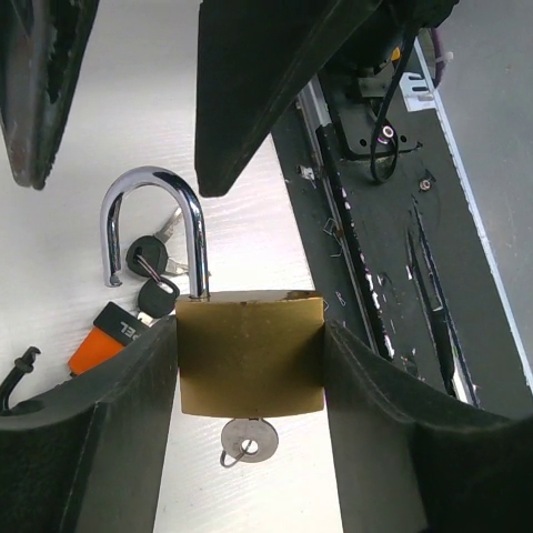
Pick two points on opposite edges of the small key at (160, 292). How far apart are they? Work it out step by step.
True span ~ 2.4 cm
Edges: (149, 315), (167, 279)
Span in pixels = sqrt((167 - 149)**2 + (315 - 279)**2) = 40 px
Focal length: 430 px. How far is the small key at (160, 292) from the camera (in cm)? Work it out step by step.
Depth = focal length * true span / span in pixels = 430 * 2.4 / 40 = 25.8 cm
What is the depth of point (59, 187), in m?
0.26
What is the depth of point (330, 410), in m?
0.13
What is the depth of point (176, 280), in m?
0.27
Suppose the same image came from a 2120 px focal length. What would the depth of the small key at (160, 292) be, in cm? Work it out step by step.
Depth = focal length * true span / span in pixels = 2120 * 2.4 / 40 = 127.2 cm
